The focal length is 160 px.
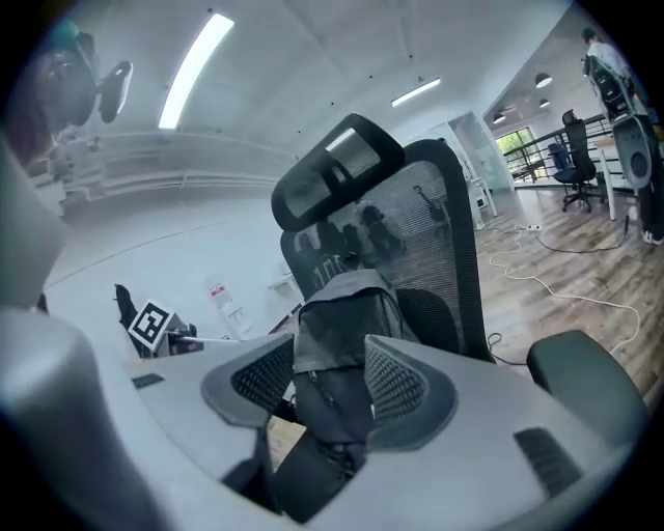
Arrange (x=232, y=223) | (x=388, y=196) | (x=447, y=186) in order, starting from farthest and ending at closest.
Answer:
1. (x=232, y=223)
2. (x=388, y=196)
3. (x=447, y=186)

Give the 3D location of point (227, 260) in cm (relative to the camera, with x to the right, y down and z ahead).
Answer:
(-168.6, -2.4, 225.2)

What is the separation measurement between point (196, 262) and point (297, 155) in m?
3.841

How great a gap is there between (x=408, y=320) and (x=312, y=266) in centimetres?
29.1

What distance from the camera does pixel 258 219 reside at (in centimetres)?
305.1

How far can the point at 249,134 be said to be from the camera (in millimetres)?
2548

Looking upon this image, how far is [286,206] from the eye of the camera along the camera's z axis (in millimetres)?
418

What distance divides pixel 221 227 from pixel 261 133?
2.307m

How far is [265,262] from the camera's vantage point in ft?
9.294

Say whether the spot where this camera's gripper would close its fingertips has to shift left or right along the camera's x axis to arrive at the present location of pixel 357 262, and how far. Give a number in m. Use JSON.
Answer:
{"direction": "right", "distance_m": 0.067}

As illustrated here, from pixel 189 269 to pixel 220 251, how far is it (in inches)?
22.51

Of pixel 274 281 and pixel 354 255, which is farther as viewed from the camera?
pixel 274 281

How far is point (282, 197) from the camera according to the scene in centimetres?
41.2

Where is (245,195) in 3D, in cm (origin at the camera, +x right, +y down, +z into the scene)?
(-184.6, -141.7, 292.9)

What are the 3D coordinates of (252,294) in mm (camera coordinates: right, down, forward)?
(-1316, 523, 2395)

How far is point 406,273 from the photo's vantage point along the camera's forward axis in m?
0.321

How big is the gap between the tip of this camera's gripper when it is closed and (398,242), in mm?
276

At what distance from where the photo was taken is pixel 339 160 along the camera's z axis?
1.065 ft

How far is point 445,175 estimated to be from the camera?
238 mm

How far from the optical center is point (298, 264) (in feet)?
1.592

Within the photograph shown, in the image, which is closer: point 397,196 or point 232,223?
point 397,196

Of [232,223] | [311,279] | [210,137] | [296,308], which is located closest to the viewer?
[311,279]

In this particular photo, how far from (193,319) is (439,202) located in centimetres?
253.3

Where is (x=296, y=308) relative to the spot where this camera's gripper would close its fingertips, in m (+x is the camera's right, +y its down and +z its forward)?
(-0.715, 0.866, 2.892)

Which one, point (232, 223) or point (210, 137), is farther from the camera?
point (232, 223)

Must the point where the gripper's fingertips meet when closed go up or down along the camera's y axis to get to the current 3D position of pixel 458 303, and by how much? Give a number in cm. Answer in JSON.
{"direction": "down", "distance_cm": 3.2}

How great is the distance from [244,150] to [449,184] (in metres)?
4.002
